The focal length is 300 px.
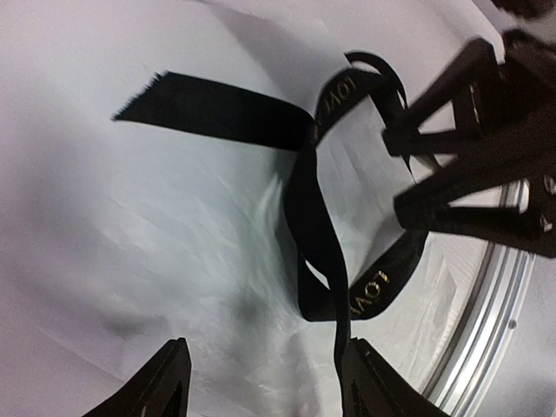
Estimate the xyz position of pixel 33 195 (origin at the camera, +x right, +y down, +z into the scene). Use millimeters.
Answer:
(-142, -5, 138)

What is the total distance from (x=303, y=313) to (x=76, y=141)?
17.1 centimetres

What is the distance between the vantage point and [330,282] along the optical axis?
15.8cm

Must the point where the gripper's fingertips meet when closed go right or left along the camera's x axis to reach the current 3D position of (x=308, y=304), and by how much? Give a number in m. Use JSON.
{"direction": "right", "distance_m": 0.022}

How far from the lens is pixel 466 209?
0.346ft

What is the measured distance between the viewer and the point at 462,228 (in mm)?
104

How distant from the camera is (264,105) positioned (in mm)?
185

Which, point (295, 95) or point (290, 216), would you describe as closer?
point (290, 216)

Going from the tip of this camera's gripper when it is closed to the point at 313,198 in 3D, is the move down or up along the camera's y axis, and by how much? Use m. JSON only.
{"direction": "up", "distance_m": 0.055}

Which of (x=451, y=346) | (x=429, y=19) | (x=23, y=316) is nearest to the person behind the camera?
(x=23, y=316)

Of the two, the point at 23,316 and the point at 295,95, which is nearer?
the point at 23,316

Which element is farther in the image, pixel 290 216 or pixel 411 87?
pixel 411 87

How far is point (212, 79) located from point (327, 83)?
0.244 ft

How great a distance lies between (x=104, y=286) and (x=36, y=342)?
0.210 feet

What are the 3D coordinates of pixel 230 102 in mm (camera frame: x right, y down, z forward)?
(-25, -63, 179)

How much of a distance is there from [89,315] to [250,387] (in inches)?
4.26

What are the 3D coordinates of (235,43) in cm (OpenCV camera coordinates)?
(-2.4, -11.2, 18.7)

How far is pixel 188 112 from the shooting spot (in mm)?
171

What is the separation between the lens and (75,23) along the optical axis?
15.3 centimetres

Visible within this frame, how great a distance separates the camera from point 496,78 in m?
0.110

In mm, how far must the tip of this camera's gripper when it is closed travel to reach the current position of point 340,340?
81

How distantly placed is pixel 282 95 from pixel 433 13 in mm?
256

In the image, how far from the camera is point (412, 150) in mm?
152

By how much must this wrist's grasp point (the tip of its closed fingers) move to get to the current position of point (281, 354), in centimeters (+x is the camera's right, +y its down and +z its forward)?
(0.6, 4.4, 7.6)

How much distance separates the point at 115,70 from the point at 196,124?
0.068m

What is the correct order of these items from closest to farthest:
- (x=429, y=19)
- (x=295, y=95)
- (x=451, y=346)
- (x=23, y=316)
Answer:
(x=23, y=316) < (x=295, y=95) < (x=451, y=346) < (x=429, y=19)

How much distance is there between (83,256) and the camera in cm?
14.5
